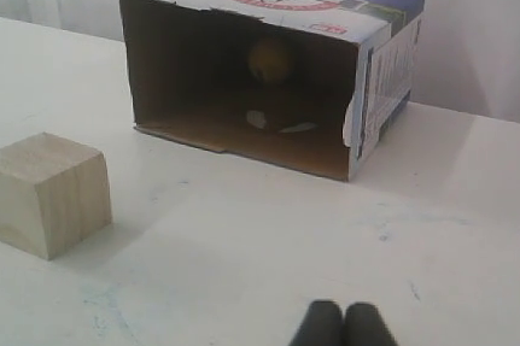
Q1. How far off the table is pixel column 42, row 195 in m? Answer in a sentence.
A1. Its height is 0.052 m.

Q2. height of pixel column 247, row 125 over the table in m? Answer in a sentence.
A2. Its height is 0.000 m.

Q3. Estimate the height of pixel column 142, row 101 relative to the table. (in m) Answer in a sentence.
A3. It's 0.026 m up.

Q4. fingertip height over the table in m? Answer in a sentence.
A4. The drop is 0.186 m.

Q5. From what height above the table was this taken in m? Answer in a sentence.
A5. It's 0.273 m up.

